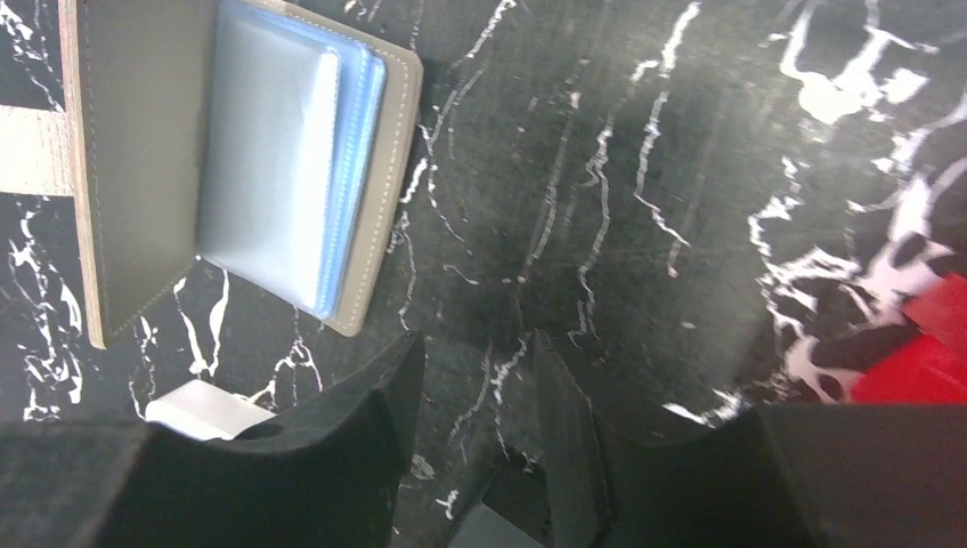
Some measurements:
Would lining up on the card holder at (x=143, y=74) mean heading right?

No.

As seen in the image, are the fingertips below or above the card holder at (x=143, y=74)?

Below.

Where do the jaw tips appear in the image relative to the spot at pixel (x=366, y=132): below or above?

Below.

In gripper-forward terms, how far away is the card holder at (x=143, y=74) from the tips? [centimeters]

5.3

